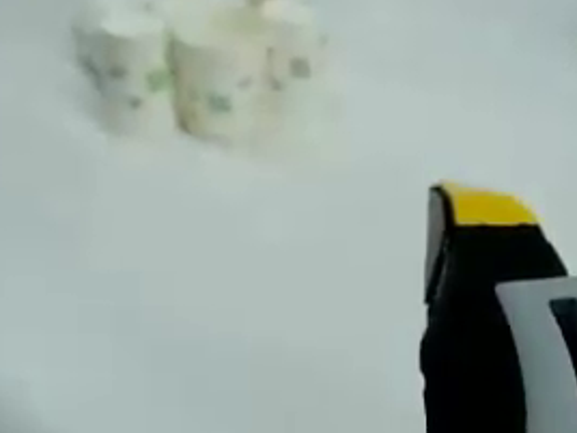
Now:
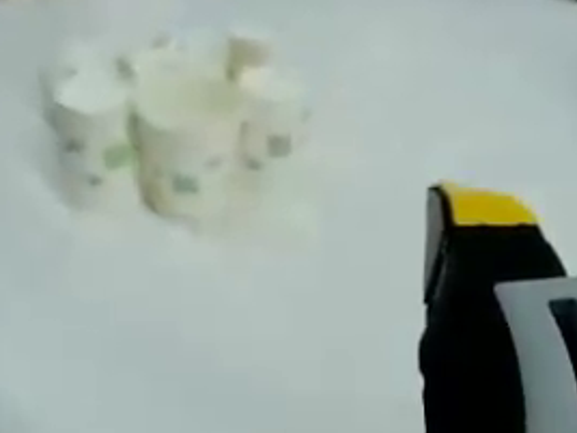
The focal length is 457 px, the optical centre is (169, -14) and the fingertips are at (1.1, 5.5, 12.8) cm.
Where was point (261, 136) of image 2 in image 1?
[285, 60]
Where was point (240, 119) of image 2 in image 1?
[265, 44]
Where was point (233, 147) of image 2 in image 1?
[261, 69]
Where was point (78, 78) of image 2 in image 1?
[117, 12]
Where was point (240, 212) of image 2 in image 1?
[266, 133]
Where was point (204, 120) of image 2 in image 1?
[235, 41]
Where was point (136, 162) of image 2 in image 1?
[173, 87]
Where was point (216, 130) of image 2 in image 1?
[246, 51]
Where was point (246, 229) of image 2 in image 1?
[274, 145]
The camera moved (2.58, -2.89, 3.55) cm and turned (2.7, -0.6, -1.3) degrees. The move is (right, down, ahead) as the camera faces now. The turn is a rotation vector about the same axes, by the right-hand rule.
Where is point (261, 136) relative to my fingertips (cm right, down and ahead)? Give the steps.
Same point in image 1: (285, 60)
Lens distortion: too large to triangulate
Depth ≈ 29.3 cm
Right of the camera ≈ 6.2 cm
Down from the camera ≈ 10.1 cm
From the fingertips = (right, down, depth) - fingertips = (6.2, 10.1, 29.3) - (1.1, 5.5, 12.8) = (5.1, 4.6, 16.5) cm
If I closed now, would that point be between the fingertips? no
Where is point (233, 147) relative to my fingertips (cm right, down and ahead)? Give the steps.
Same point in image 1: (261, 69)
Lens distortion: too large to triangulate
Depth ≈ 27.7 cm
Right of the camera ≈ 4.1 cm
Down from the camera ≈ 10.3 cm
From the fingertips = (right, down, depth) - fingertips = (4.1, 10.3, 27.7) - (1.1, 5.5, 12.8) = (3.0, 4.8, 14.9) cm
If I closed now, would that point be between the fingertips? no
